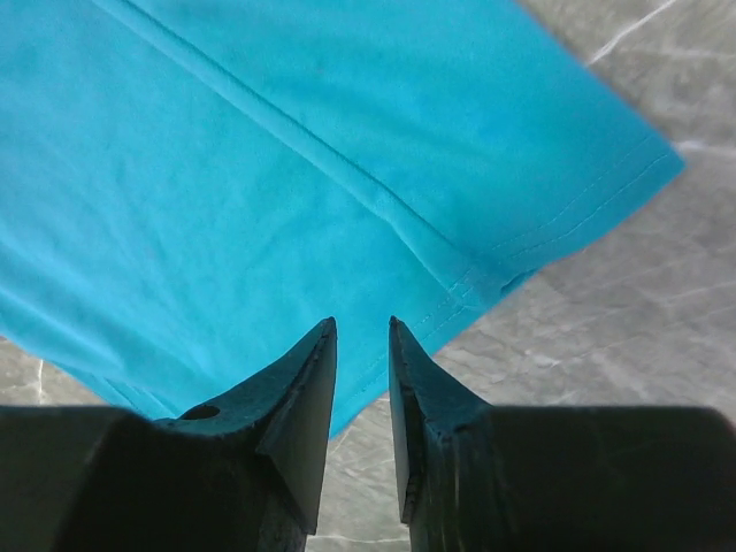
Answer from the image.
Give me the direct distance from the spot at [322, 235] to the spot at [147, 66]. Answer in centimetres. 10.1 centimetres
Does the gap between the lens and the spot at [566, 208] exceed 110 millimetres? Yes
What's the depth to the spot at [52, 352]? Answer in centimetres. 29.2 centimetres
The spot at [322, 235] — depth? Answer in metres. 0.212 metres
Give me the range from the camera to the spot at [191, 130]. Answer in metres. 0.198 metres
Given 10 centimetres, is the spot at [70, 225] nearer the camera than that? No
